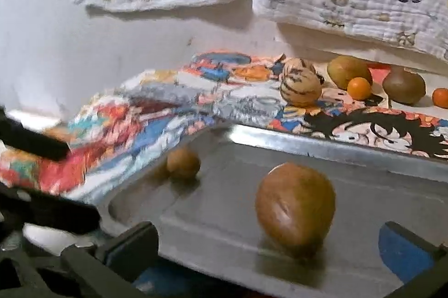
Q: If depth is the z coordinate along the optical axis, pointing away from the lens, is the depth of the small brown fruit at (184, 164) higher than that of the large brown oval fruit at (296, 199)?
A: yes
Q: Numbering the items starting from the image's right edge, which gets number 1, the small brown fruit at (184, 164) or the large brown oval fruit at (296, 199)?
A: the large brown oval fruit
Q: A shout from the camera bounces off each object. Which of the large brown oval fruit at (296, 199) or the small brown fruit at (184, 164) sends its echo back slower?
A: the small brown fruit
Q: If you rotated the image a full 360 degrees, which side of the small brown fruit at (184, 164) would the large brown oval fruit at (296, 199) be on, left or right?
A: right
